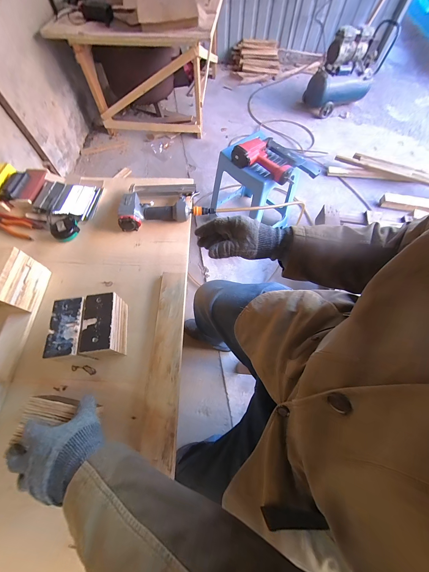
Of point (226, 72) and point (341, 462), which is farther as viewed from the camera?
point (226, 72)

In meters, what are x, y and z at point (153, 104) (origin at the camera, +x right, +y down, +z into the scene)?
(-0.490, -1.455, 1.694)

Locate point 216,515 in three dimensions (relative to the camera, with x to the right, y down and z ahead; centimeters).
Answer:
(0.2, 26.3, 25.6)

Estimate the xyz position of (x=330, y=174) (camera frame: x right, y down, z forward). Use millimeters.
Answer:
(803, -775, 1509)

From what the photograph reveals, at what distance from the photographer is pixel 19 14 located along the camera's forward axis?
1039 millimetres

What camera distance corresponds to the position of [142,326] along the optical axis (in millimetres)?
513

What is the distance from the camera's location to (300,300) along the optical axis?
19.92 inches

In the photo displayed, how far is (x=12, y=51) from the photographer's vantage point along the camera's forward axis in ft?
3.40

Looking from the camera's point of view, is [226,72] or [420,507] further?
[226,72]

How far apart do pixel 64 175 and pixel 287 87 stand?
2.05 metres

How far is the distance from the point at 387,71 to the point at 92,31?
223.1 centimetres

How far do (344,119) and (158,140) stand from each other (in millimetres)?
1533

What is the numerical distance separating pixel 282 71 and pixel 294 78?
0.13m

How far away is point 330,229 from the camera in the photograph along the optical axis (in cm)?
38.4

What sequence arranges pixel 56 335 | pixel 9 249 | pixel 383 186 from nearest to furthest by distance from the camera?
pixel 56 335
pixel 9 249
pixel 383 186

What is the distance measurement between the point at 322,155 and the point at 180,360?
166.8 cm

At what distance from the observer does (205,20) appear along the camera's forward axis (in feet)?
3.53

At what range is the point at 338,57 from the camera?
146.4 cm

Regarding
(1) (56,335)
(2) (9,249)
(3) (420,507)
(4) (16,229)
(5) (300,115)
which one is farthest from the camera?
(5) (300,115)

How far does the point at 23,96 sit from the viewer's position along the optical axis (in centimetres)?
111.6

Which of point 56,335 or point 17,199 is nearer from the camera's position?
point 56,335

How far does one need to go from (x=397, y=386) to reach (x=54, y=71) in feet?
7.14

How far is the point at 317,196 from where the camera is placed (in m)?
1.47
